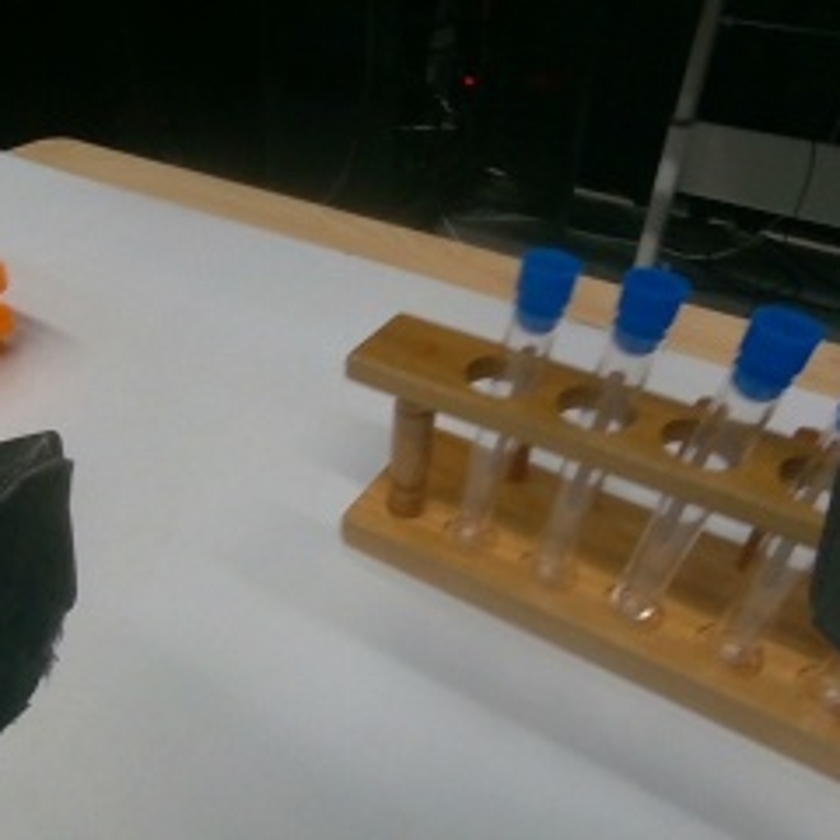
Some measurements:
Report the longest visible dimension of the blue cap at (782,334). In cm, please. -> 2.3
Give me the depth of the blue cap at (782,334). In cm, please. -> 17.7
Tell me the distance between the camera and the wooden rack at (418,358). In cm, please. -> 23.7
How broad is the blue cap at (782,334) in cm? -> 1.5
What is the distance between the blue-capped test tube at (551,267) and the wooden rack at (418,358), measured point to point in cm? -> 5.3
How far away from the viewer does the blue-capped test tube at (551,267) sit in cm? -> 20.2
